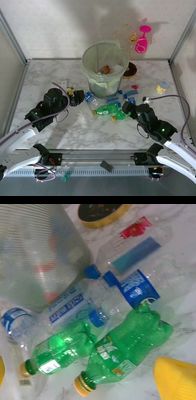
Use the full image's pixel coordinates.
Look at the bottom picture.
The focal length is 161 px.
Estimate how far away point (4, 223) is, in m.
0.184
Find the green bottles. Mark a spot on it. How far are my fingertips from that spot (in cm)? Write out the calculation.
Where the fingertips would meet: at (78, 365), depth ≈ 9.3 cm
Green bottles: at (61, 351), depth ≈ 26.3 cm
Forward = object depth − fingertip depth = 26.3 − 9.3 = 17.0 cm
Right of the fingertips ≈ -2.7 cm
Down from the fingertips ≈ 4.2 cm
Straight-line distance = √(forward² + right² + down²) = √(17.0² + (-2.7)² + 4.2²) = 17.7 cm
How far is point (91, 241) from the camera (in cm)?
40.2
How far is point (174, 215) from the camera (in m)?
0.306
